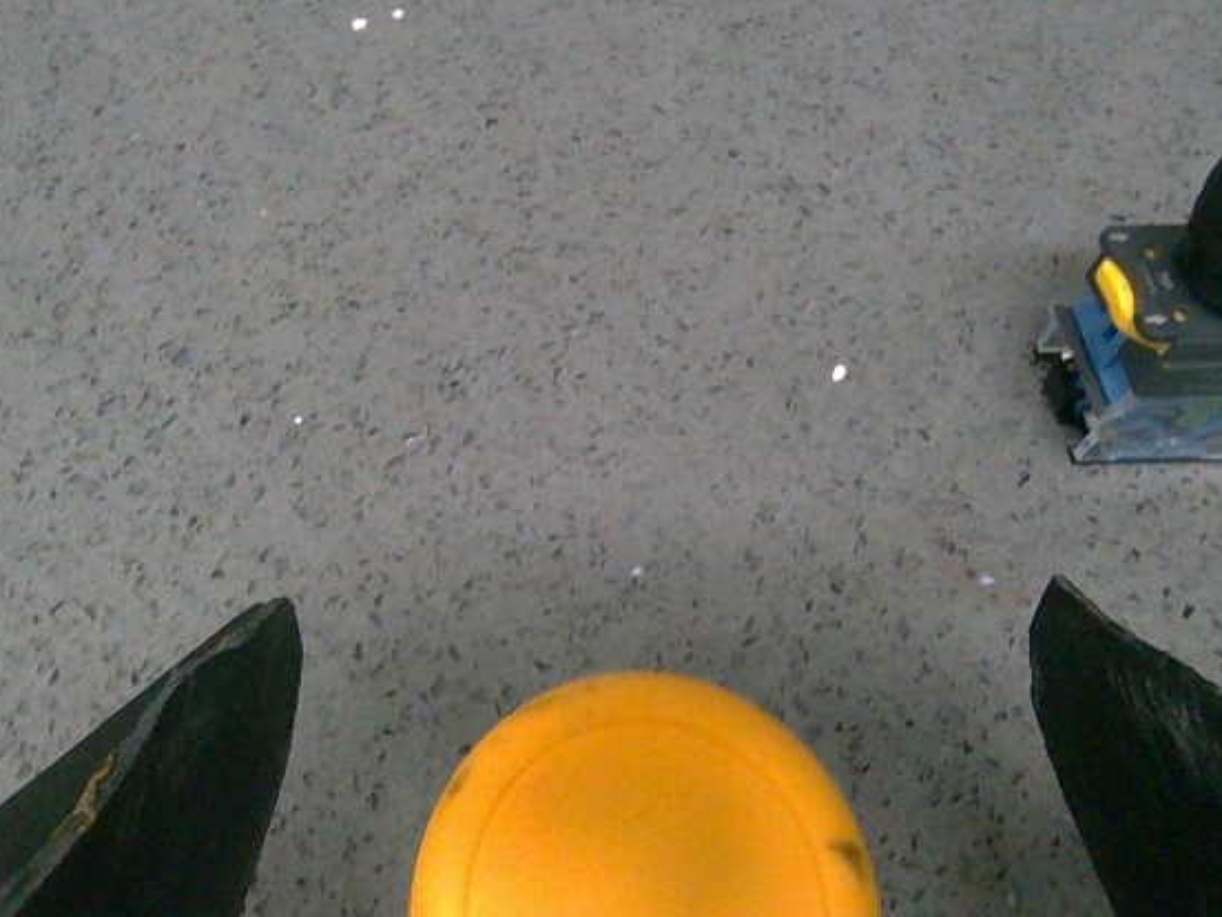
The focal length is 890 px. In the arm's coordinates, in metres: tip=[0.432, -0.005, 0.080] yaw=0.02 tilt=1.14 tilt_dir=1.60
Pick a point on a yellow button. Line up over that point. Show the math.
Yellow button: pixel (647, 822)
Where the gripper would land: (633, 735)
Offset right in the image ≈ -0.004 m
Offset up in the image ≈ -0.028 m
Image right, in the arm's axes = (cos(yaw), sin(yaw)) = (cos(0.02), sin(0.02)) = (1.000, 0.020)
Image up, in the arm's axes = (-sin(yaw), cos(yaw)) = (-0.020, 1.000)
Move = offset right * image right + offset up * image up = -0.004 * (1.000, 0.020) + (-0.028) * (-0.020, 1.000) = (-0.003, -0.028) m
Target = tip + move = (0.432, -0.005) + (-0.003, -0.028) = (0.429, -0.033) m
Distance to move = sqrt((-0.003)^2 + (-0.028)^2) = 0.028 m
Lined up already (within 0.02 m)? 0.028 >= 0.02, so no
